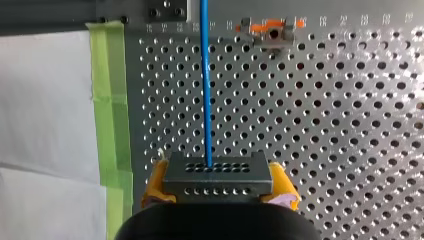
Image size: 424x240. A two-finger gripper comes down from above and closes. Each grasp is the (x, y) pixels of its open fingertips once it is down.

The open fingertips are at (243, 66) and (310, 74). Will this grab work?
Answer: No

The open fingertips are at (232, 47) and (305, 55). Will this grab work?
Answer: No

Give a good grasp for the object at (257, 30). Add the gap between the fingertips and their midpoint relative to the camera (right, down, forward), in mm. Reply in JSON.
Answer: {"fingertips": [[231, 31], [314, 31]], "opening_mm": 88, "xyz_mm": [63, -105, 326]}

